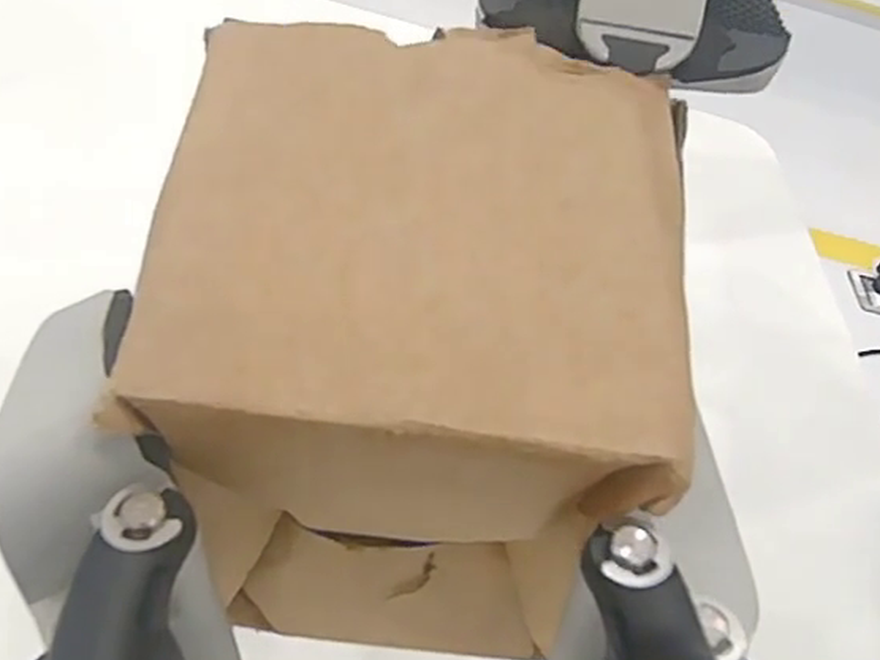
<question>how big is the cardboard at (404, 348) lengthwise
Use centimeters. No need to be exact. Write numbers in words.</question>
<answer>ten centimetres</answer>
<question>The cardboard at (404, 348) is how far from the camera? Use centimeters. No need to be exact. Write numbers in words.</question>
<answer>ten centimetres</answer>
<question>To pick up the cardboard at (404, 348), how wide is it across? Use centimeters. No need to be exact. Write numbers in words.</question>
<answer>seven centimetres</answer>
